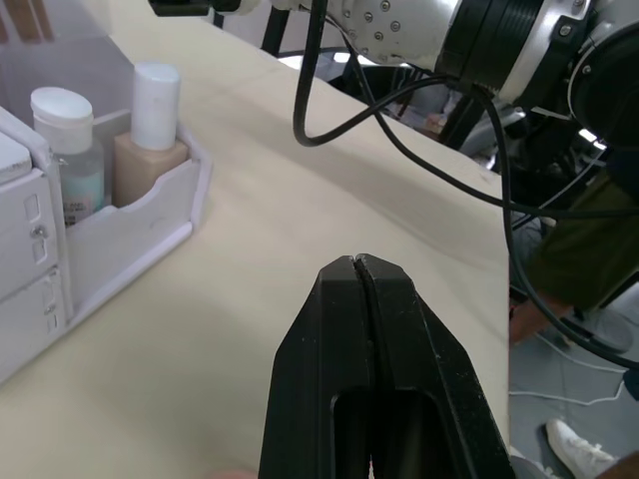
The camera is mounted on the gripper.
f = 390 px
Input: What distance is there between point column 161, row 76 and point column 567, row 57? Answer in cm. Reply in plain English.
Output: Just about 22.1 centimetres.
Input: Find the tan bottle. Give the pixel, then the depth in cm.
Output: column 152, row 123, 22.2 centimetres
